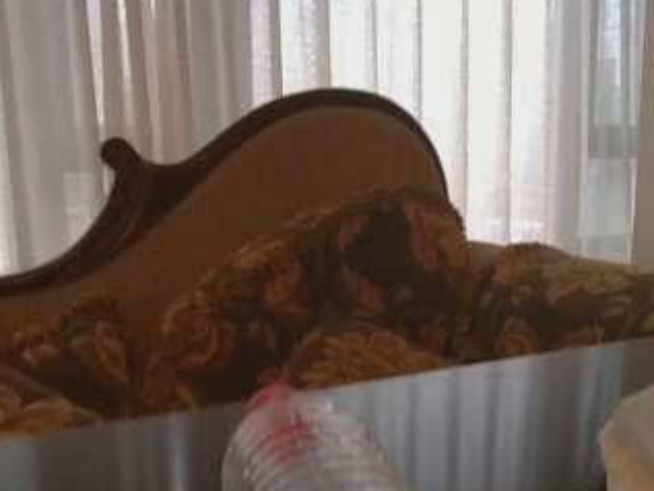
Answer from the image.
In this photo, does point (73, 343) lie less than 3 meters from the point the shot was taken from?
Yes
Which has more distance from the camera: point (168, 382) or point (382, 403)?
It would be point (168, 382).
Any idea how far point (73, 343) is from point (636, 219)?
About 1.78 meters, straight-line.
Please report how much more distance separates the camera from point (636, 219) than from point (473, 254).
Point (636, 219) is 0.73 meters farther back.
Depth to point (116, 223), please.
1.68 meters, roughly.
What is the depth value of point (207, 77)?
2.37 meters from the camera.
